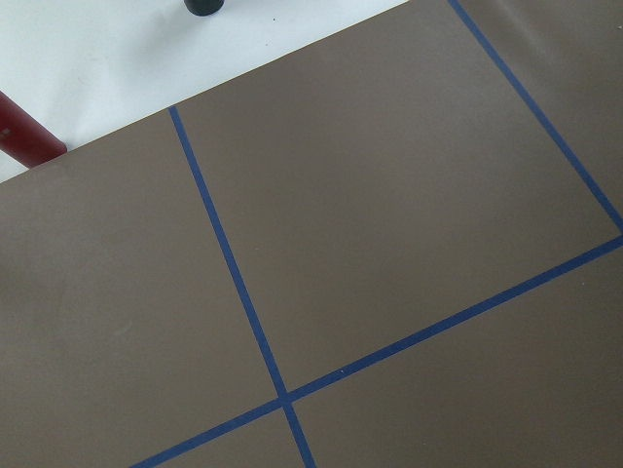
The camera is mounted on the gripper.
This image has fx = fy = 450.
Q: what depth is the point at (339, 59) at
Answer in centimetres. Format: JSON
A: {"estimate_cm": 59.4}
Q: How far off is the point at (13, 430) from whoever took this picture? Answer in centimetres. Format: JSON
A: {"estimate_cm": 49.1}
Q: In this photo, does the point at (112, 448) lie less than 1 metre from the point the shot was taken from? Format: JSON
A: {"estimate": true}
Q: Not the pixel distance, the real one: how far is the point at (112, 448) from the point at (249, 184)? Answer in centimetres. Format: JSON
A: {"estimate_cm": 32.4}
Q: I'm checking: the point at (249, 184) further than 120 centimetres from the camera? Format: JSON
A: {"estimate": false}
